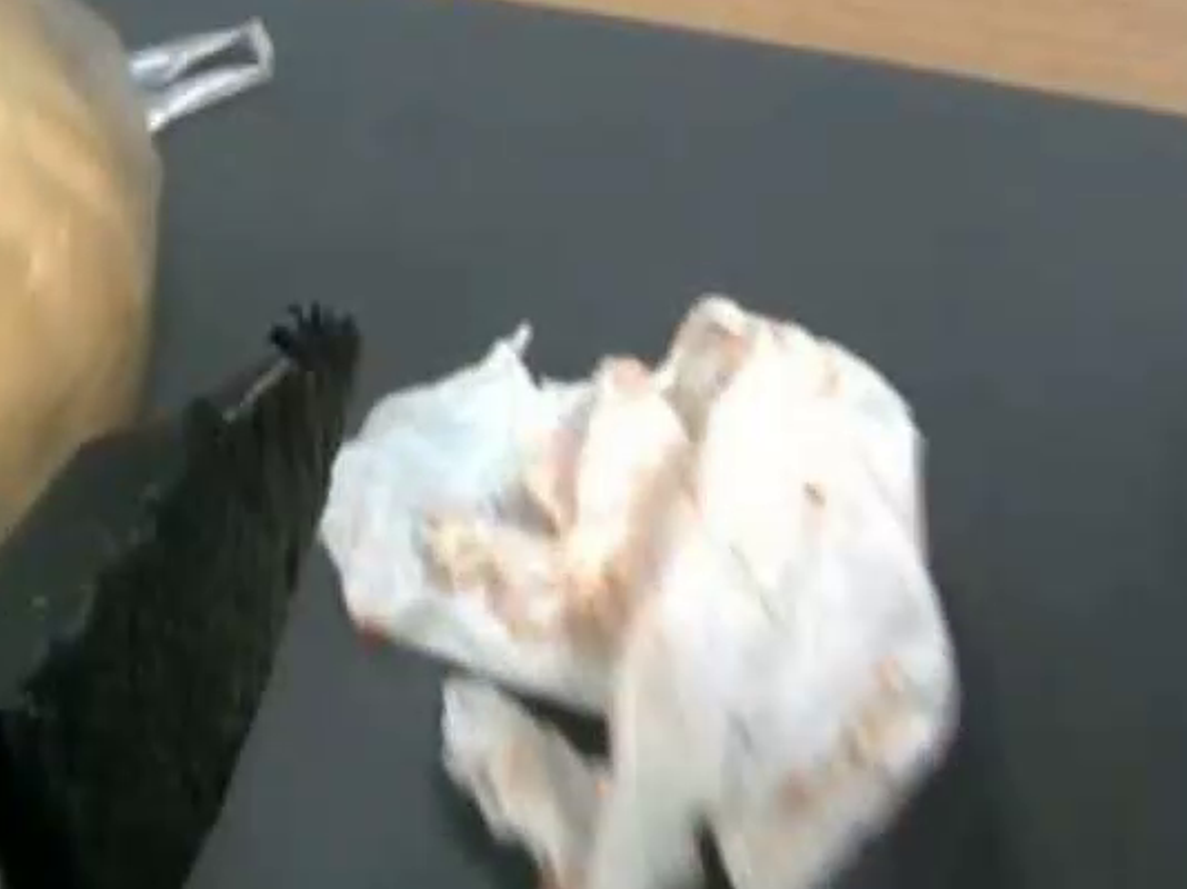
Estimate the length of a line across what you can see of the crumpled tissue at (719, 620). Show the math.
Actual size ~ 6.7 cm
Edges: (447, 667), (933, 584)
Size in pixels = sqrt((933 - 447)**2 + (667 - 584)**2) = 493 px
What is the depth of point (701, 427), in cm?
14.4
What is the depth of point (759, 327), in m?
0.152
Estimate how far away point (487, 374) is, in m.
0.166
